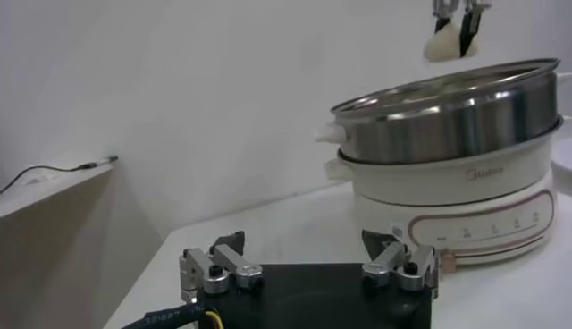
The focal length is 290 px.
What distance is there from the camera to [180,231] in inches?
28.52

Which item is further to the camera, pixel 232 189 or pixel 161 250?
pixel 232 189

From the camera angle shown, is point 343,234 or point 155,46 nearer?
point 343,234

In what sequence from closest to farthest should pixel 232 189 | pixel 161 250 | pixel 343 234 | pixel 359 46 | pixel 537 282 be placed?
pixel 537 282
pixel 343 234
pixel 161 250
pixel 359 46
pixel 232 189

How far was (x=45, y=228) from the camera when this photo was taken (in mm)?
759

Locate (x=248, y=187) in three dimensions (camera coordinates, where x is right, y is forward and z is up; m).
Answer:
(-0.104, 0.766, -0.052)

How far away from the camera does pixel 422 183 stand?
0.342 metres

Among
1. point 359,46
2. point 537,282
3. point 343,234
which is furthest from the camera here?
point 359,46

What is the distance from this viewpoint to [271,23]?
2.229 ft

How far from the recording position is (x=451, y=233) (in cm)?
33.9

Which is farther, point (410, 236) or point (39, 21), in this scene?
point (39, 21)

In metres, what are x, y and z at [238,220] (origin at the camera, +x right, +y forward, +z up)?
(-0.122, 0.709, -0.128)

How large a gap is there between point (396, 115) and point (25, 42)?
824 mm

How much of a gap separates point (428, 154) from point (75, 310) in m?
0.993

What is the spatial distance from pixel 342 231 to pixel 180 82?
50.4 cm

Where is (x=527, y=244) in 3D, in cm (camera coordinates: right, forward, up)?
(27.7, 33.7, -8.9)

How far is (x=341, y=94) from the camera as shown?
28.53 inches

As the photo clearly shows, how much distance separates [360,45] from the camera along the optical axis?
0.701m

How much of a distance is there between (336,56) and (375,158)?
0.417 m

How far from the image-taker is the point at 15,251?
2.518ft

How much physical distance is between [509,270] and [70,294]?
1.008 meters

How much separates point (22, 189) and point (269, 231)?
20.55 inches

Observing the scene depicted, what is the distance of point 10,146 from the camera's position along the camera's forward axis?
2.331 feet
